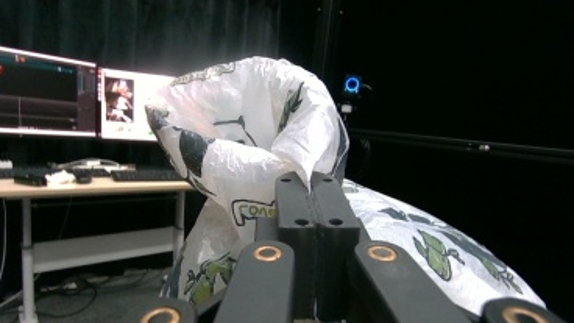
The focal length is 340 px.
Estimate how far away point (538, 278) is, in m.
0.93
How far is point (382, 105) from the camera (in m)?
1.34
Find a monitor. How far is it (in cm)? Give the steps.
Location: (13, 91)
Endpoints: (15, 133), (19, 50)
Span in the image = sqrt((19 - 15)**2 + (133 - 50)**2) = 83 px
Physical span ~ 33.9 cm
Depth = focal length * physical span / span in the image = 340 * 33.9 / 83 = 138.9 cm
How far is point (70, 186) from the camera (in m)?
1.28
